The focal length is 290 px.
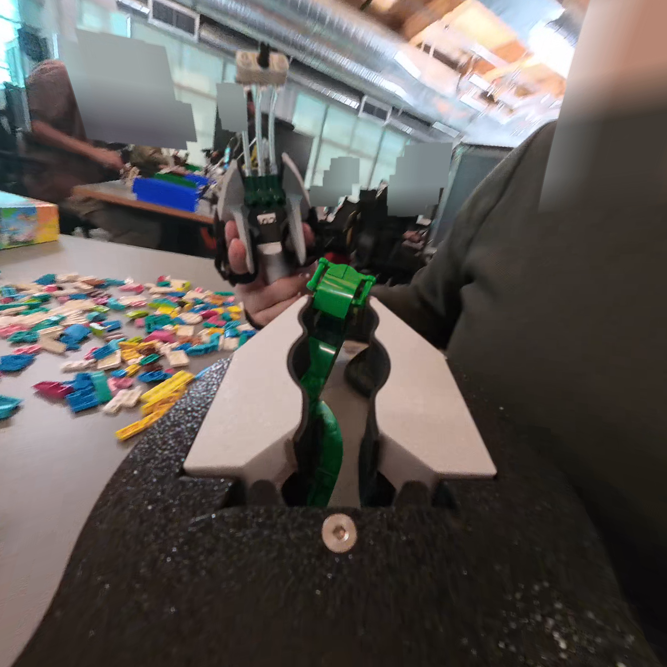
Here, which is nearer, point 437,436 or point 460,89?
point 437,436

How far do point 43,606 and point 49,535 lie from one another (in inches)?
1.29

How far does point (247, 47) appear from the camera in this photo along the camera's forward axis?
491.6cm

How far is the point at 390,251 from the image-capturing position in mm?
2564

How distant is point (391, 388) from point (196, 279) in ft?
1.766

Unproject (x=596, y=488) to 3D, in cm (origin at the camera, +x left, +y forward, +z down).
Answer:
(-15.5, 17.3, 9.1)

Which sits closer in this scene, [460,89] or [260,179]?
[260,179]

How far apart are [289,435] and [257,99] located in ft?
0.547

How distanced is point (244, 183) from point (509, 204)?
245 mm

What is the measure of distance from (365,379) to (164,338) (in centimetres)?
22.8

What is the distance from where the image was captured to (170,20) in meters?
4.503

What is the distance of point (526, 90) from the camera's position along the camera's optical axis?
4.507 m

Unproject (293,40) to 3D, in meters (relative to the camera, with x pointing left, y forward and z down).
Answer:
(0.576, 4.142, -4.184)

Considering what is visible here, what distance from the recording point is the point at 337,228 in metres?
3.435

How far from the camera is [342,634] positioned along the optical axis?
40mm

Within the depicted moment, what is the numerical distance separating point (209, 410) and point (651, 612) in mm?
246

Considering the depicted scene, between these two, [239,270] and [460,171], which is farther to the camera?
[460,171]

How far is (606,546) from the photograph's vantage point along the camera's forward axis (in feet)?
0.553

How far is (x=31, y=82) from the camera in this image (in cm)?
130.1

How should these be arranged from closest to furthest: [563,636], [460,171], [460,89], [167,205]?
1. [563,636]
2. [460,171]
3. [167,205]
4. [460,89]

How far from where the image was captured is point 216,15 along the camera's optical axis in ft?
12.854

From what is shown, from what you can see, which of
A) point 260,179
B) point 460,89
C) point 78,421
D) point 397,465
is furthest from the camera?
point 460,89

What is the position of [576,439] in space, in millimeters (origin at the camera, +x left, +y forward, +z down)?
(-152, 183, 66)
